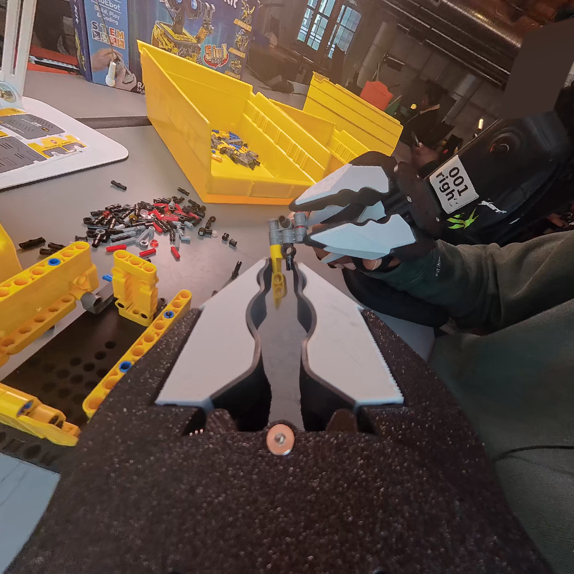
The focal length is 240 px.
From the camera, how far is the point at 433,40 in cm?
402.7

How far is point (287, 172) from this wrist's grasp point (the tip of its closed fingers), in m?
0.37

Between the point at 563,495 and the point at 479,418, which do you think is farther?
the point at 479,418

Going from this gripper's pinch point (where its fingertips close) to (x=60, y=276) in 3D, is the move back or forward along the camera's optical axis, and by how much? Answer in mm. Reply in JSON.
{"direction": "back", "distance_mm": 24}

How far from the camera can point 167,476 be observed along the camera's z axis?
0.05 metres

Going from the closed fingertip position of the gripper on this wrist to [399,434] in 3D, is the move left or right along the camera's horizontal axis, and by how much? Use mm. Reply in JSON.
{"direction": "right", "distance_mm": 27}

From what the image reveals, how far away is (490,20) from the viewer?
12.555ft

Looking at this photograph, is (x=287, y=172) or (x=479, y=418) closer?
(x=479, y=418)

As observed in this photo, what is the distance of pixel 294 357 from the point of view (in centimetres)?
23.1

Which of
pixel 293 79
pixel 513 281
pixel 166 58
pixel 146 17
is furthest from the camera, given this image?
pixel 293 79

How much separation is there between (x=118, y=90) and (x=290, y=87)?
649mm

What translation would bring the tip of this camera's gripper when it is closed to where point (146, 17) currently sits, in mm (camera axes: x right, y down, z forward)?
(-251, -467, 277)

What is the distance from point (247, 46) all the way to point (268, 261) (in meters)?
0.70

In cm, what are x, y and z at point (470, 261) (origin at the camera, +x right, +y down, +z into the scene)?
(23.5, -3.2, 30.8)

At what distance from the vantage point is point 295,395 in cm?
20.7

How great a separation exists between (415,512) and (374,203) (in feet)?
0.61

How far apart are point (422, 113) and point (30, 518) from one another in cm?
490.7

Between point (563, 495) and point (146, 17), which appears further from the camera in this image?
point (146, 17)

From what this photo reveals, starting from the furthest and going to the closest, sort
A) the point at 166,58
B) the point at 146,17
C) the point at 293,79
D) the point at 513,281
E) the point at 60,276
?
the point at 293,79 → the point at 146,17 → the point at 166,58 → the point at 513,281 → the point at 60,276

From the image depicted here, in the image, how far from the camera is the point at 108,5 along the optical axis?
0.40 meters

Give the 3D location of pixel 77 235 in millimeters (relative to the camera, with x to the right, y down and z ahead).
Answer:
(-195, -48, 225)

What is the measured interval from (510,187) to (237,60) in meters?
0.67

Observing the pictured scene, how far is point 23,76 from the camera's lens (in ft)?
0.92

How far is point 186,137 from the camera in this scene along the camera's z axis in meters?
0.32

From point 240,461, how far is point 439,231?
9.00 inches

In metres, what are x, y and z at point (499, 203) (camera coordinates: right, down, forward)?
(0.705, -0.277, 0.799)

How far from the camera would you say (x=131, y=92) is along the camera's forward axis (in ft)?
1.61
